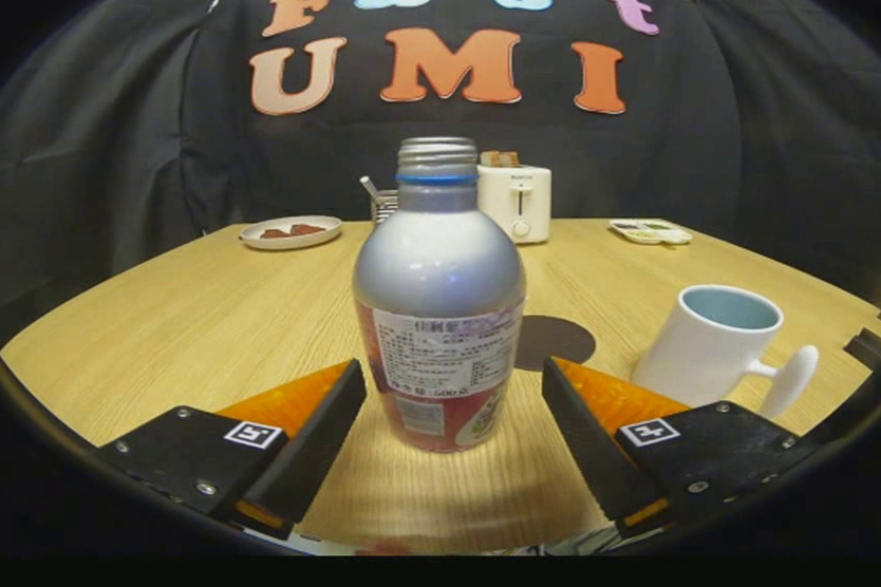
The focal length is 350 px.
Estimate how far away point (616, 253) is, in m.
0.450
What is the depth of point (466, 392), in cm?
12.2
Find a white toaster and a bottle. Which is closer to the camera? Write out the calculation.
White toaster: at (512, 187), depth ≈ 51.5 cm
Bottle: at (437, 282), depth ≈ 10.7 cm
Depths: 10.7 < 51.5
Closer to the camera: bottle
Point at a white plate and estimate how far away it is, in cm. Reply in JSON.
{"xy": [292, 242], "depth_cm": 50.3}
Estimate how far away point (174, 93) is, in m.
0.618
